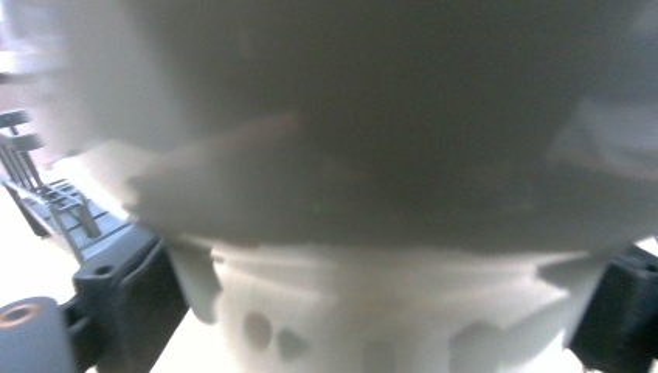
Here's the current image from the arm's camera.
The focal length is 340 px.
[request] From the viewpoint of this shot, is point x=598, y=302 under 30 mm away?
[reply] no
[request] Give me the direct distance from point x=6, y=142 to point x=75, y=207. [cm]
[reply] About 5.7 cm apart.
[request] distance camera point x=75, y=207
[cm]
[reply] 23.8 cm or so.
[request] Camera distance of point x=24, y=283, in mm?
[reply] Roughly 238 mm from the viewpoint.
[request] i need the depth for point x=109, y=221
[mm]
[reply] The camera is 266 mm from point x=109, y=221.
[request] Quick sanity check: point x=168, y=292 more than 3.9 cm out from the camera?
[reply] yes
